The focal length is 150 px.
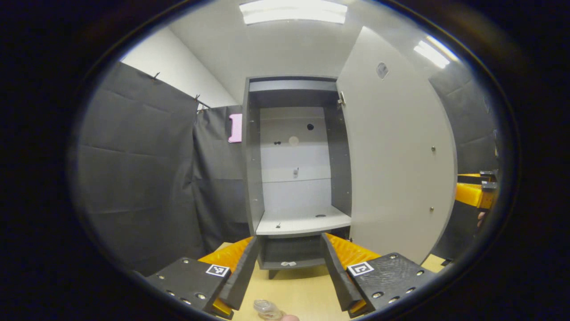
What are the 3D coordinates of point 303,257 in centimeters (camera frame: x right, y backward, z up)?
(8.5, -49.7, -47.0)

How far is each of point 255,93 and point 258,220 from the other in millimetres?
600

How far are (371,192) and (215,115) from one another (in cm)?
146.6

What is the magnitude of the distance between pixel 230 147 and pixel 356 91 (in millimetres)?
1081

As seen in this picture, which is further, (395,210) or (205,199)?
(205,199)

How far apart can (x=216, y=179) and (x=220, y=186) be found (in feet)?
0.26

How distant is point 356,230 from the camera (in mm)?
401

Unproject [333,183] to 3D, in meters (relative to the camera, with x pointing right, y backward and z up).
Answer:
(0.254, -0.697, -0.119)

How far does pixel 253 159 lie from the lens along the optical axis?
0.55m

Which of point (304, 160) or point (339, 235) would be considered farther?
point (304, 160)

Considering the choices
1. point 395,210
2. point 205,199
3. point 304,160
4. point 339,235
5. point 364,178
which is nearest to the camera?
point 395,210

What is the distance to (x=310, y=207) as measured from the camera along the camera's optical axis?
72.0 cm

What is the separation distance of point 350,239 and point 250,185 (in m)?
0.44

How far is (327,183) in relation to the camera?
746 mm

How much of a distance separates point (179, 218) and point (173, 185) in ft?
0.94

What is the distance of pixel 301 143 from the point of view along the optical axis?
769 millimetres

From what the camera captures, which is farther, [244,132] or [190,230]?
[190,230]

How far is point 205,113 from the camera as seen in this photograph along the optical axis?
1.25 metres

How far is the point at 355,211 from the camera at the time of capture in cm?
42.8

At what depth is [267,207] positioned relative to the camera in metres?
0.72

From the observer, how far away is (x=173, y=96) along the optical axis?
0.89 metres

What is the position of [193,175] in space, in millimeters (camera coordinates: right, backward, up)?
(-803, -1069, -127)

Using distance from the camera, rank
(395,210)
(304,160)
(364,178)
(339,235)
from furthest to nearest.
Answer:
(304,160) > (339,235) > (364,178) > (395,210)
